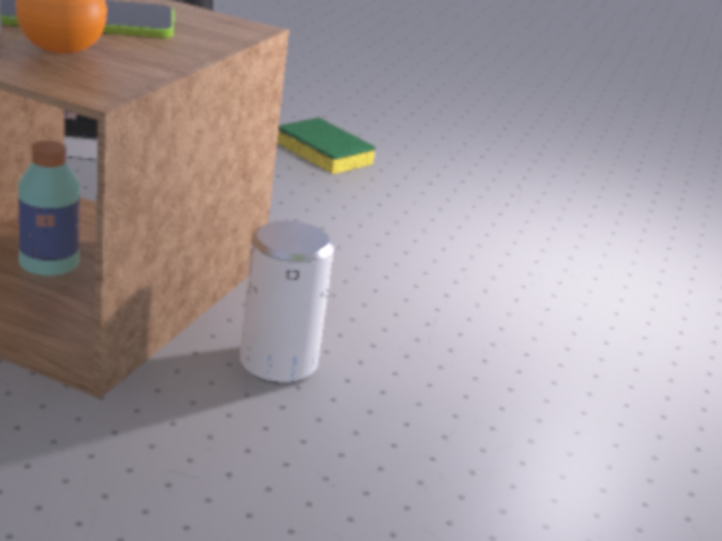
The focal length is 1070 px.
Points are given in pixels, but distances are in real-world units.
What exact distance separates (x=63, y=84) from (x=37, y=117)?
310mm

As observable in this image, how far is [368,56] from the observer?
171.0 cm

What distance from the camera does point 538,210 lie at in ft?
4.14

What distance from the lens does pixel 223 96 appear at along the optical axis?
0.87 meters

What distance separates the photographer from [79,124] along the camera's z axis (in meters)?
1.24

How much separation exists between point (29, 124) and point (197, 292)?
0.26 m

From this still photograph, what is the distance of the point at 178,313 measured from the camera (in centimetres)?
91.0

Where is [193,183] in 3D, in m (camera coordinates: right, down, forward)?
(-0.136, -0.071, 0.863)

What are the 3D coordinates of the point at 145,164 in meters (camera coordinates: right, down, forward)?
(-0.159, -0.078, 0.784)

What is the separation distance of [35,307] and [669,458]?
0.55 metres

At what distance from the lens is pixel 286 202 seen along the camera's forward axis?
1187 millimetres

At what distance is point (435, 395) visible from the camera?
895mm

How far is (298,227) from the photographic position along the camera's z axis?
0.86 metres
